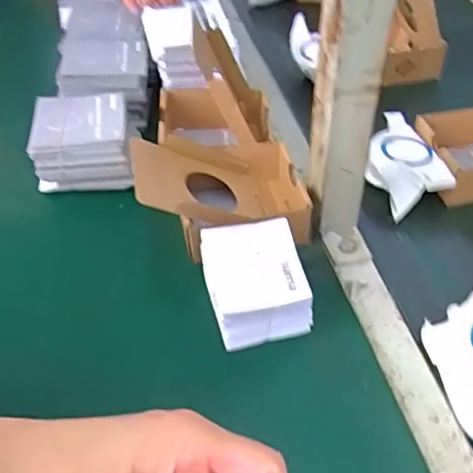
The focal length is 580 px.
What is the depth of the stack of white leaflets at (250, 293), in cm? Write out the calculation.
Endpoints: (241, 224), (269, 342)
Physical span ≈ 9.9 cm
Apparent span = sqrt((269 - 241)^2 + (342 - 224)^2) = 121 px
Distance from the camera = focal length * physical span / apparent span = 580 * 9.9 / 121 = 47.5 cm
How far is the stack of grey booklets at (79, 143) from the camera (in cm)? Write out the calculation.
Endpoints: (26, 142), (128, 142)
Physical span ≈ 10.1 cm
Apparent span = 128 - 26 = 102 px
Distance from the camera = focal length * physical span / apparent span = 580 * 10.1 / 102 = 57.4 cm
